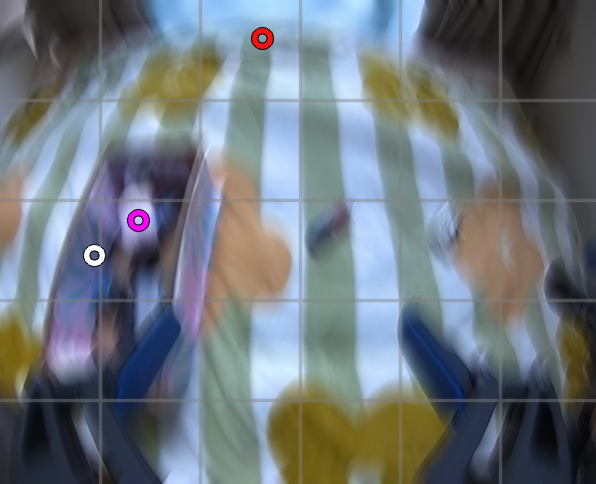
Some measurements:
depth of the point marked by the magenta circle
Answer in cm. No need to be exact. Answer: 33
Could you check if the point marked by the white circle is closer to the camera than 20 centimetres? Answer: no
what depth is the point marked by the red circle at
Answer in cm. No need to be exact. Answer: 54
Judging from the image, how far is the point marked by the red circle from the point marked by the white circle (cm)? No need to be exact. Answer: 66
